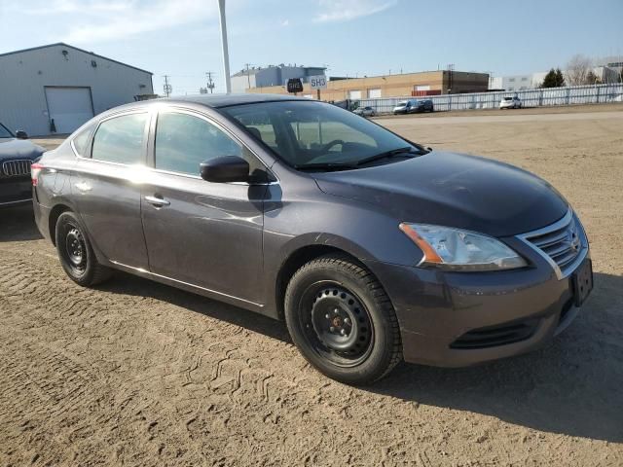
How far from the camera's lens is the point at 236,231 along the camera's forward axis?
3.25 m

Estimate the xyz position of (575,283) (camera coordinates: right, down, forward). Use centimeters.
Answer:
(143, 27, 278)

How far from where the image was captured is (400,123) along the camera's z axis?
3173 cm

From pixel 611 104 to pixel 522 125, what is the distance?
27.2 metres

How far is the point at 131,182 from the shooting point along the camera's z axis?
3.90m

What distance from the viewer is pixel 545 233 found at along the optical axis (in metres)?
2.75

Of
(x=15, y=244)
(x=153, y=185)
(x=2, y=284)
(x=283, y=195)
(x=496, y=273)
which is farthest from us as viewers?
(x=15, y=244)

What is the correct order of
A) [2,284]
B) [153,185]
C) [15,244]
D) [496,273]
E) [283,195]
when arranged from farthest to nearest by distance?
[15,244], [2,284], [153,185], [283,195], [496,273]

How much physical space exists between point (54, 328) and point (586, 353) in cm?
374

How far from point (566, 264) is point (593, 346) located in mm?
821

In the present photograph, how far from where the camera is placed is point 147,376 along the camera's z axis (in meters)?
3.18

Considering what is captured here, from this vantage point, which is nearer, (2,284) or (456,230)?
(456,230)

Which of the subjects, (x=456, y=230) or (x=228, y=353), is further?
(x=228, y=353)

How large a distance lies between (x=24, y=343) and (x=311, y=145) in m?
2.50

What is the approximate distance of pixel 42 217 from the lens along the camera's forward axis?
4980mm

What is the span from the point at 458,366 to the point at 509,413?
1.23 feet

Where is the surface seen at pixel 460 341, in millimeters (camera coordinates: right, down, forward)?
(758, 545, 2604)

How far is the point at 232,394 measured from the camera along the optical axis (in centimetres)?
294

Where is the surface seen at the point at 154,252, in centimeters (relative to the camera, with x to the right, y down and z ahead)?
(-117, 14, 381)

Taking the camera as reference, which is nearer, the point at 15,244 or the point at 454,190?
the point at 454,190

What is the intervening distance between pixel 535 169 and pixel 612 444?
8359mm

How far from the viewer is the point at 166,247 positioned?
370 centimetres

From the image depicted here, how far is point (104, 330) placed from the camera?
12.7 feet
